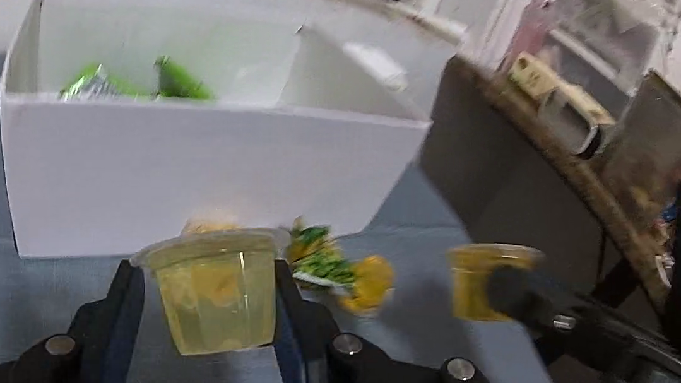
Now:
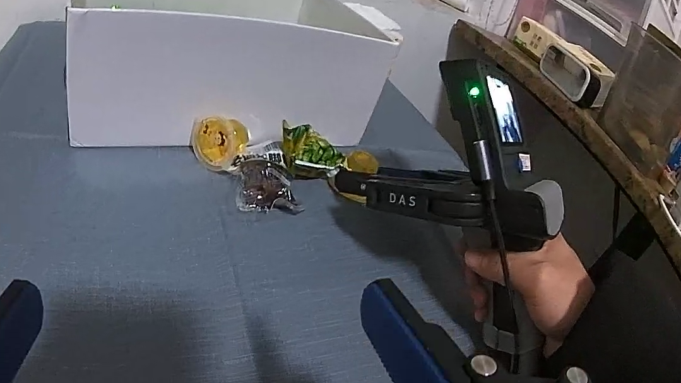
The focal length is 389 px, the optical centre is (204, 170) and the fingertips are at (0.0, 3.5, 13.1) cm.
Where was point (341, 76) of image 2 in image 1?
[361, 165]
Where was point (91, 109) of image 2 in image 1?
[43, 219]
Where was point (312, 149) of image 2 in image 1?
[319, 262]
